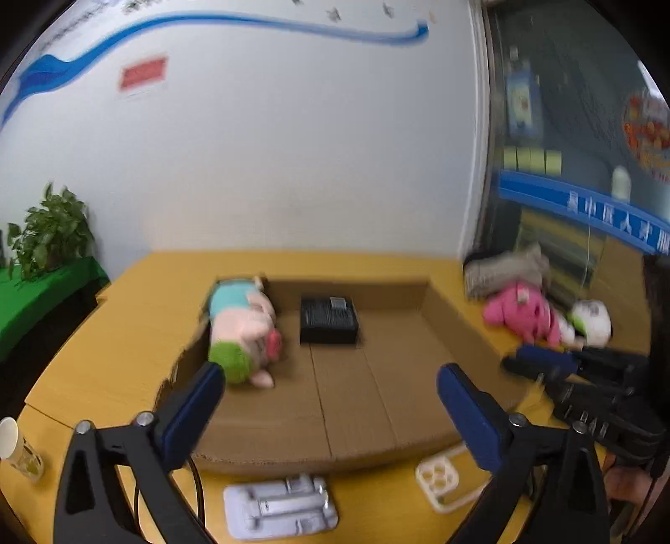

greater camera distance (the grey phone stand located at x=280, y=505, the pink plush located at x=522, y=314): The pink plush
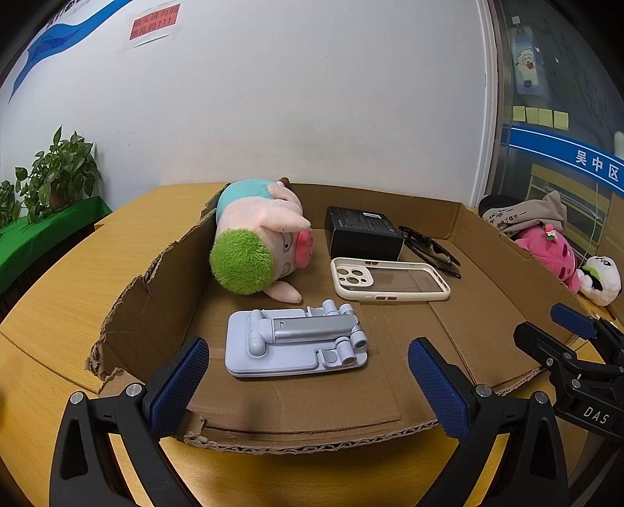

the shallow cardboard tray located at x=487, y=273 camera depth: 325 millimetres
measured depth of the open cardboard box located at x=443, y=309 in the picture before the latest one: 471 millimetres
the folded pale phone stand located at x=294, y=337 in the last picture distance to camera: 171 millimetres
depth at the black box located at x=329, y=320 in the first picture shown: 434 millimetres
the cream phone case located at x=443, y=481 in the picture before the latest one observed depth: 217 millimetres
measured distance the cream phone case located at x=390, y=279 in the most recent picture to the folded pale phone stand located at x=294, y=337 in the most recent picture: 171 millimetres
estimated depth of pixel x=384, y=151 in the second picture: 762 millimetres
